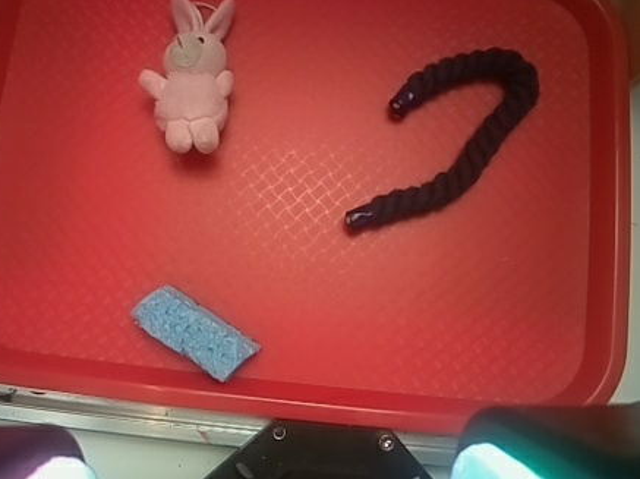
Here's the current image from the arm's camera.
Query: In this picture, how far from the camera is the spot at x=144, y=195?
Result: About 28.9 centimetres from the camera.
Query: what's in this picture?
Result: a red tray seen from above, holding a pink plush bunny, a dark piece of twisted rope and a blue sponge-like block, with parts of a gripper at the bottom edge.
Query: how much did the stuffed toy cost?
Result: i can't tell its price from a photo.
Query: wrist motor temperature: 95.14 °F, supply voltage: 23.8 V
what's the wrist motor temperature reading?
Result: the wrist motor temperature reads 95.14 °F.
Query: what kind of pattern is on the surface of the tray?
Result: a woven, crisscross texture
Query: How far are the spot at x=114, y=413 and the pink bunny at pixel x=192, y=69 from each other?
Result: Roughly 20.5 centimetres.
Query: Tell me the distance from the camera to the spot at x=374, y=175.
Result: About 30.5 centimetres.
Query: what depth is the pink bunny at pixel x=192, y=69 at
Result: That's 27.1 centimetres.
